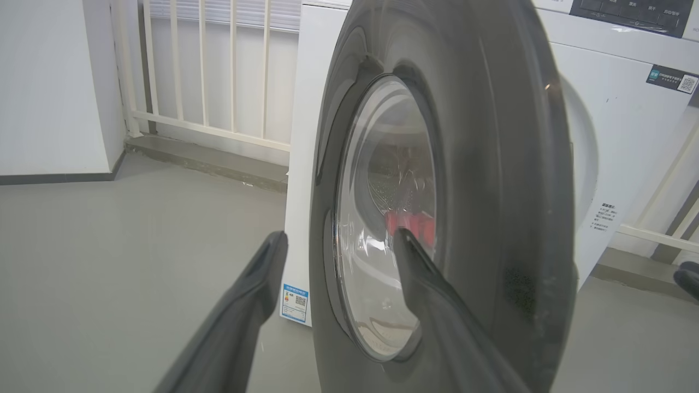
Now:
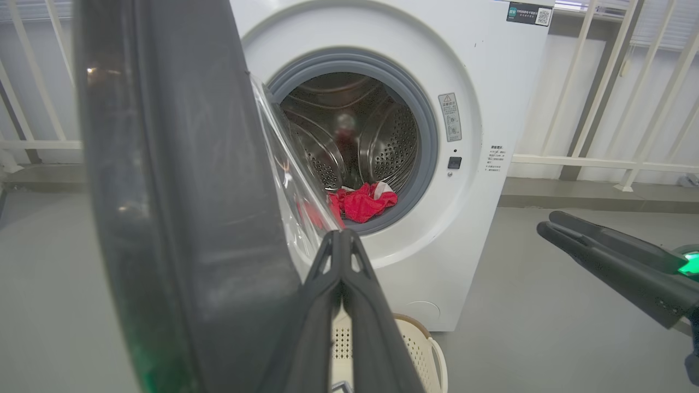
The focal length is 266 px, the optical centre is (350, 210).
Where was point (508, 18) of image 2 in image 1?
[648, 80]
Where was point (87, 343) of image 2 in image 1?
[164, 294]
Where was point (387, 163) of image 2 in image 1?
hidden
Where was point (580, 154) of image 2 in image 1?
[682, 235]
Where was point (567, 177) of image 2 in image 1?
[660, 257]
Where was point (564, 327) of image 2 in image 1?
out of view
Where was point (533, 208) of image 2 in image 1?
[615, 283]
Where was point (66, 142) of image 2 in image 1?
[182, 122]
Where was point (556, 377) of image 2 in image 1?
out of view
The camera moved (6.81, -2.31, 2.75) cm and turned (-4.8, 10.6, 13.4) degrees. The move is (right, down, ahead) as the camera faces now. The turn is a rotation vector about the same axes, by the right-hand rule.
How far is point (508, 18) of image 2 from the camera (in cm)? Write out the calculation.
Match in image 1: (648, 80)
Lens distortion: too large to triangulate
Estimated depth ≈ 35.6 cm
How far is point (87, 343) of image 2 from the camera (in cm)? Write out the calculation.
Match in image 1: (164, 294)
Lens distortion: too large to triangulate
Estimated depth ≈ 62.0 cm
